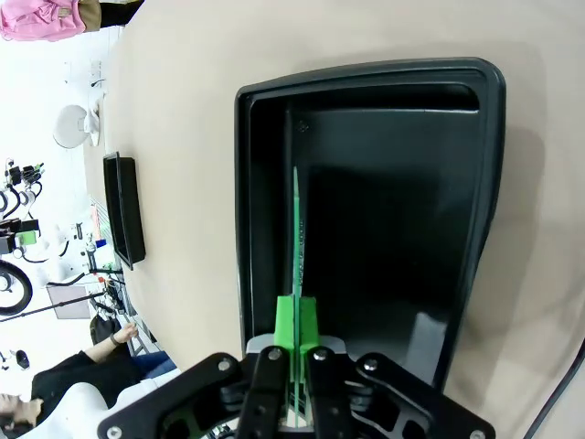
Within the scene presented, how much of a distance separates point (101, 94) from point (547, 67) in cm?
344.9

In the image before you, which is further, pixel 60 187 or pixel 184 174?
pixel 60 187

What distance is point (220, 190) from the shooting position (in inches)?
10.42

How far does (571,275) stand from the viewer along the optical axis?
3.44 inches

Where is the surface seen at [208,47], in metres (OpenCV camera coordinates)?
(-0.071, -0.155, 0.244)

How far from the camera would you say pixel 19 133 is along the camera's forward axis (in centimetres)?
217.4

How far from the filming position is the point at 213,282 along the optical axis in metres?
0.310

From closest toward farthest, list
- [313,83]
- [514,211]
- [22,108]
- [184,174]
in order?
[514,211] < [313,83] < [184,174] < [22,108]

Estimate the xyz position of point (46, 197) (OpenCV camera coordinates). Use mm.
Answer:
(-2342, -298, 2492)

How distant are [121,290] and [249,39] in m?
1.779

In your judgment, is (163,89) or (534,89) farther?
(163,89)

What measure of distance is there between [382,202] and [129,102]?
0.465 meters

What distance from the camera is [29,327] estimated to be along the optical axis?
7.143ft

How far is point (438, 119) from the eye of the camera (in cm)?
12.0

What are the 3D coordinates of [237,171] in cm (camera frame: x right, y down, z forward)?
(-3.0, -3.2, 17.9)

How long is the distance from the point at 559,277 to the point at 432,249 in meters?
0.058

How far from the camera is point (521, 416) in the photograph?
105mm

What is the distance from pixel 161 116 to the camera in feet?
1.140

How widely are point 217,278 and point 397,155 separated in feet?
0.707

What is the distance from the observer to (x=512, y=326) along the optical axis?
0.109 metres

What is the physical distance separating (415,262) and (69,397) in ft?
2.765

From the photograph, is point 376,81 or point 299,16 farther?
point 299,16

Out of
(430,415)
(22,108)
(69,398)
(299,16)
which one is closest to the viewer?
(430,415)
